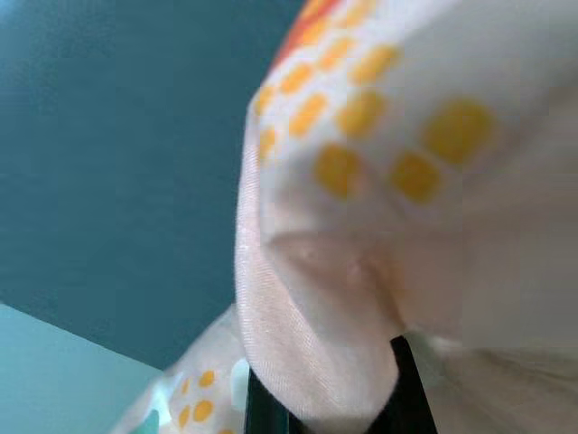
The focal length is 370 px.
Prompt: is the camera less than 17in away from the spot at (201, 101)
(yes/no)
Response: Yes

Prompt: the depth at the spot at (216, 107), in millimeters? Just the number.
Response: 251

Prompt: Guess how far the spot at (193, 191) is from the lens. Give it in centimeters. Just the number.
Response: 26.7

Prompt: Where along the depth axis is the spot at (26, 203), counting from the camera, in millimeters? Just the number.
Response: 238

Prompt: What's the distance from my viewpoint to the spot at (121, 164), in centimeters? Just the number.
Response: 24.6

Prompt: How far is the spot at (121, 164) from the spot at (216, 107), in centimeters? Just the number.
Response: 7.5

